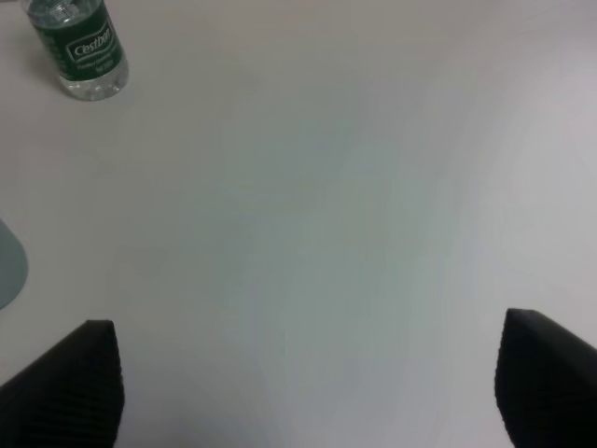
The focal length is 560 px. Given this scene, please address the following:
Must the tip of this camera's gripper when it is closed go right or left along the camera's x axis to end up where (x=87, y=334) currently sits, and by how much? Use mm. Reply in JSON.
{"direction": "left", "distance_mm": 45}

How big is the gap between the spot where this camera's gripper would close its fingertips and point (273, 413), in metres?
0.215

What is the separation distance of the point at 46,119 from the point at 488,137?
362 millimetres

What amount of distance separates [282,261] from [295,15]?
0.283m

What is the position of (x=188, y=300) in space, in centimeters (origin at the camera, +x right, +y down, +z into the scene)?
(-7.0, 4.7, 36.7)

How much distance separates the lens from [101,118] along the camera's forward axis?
1.563ft

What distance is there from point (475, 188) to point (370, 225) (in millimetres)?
83

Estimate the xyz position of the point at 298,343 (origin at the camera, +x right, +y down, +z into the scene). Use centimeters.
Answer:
(0.1, 7.1, 34.5)

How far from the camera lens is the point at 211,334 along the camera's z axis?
0.352 metres

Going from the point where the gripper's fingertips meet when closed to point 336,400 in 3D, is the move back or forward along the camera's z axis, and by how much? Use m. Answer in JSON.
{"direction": "forward", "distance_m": 0.203}

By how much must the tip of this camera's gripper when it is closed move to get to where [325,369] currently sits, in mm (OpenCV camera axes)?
(12, 53, 215)

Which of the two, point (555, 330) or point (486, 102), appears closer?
point (555, 330)

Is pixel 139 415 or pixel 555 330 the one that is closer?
pixel 555 330

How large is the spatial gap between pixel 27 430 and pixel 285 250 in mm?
301

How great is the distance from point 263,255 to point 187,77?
0.679 feet

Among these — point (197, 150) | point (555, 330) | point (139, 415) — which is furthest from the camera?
point (197, 150)

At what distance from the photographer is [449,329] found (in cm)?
34.5

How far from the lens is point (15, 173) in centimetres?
44.4

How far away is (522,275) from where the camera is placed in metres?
0.364

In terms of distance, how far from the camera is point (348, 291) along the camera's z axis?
364 mm

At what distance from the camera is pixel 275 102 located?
476mm

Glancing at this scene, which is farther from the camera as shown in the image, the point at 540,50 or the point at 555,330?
the point at 540,50

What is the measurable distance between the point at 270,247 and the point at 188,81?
0.197m

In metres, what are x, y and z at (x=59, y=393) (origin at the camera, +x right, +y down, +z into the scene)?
(-0.041, 0.028, 0.097)

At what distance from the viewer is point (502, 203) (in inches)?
15.68

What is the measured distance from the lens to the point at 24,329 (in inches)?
14.25

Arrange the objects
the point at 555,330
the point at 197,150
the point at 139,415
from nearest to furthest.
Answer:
the point at 555,330 < the point at 139,415 < the point at 197,150
